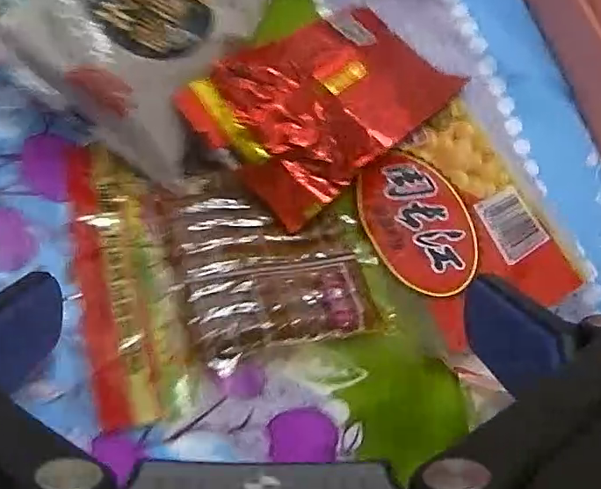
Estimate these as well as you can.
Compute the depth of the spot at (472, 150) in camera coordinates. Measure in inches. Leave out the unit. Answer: 8.5
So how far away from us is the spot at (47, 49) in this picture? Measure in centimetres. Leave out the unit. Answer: 17.1
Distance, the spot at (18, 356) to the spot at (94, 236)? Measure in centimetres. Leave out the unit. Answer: 6.4
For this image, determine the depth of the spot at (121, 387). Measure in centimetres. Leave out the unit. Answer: 16.1
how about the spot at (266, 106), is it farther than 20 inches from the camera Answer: no
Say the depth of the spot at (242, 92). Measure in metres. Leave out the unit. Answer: 0.190
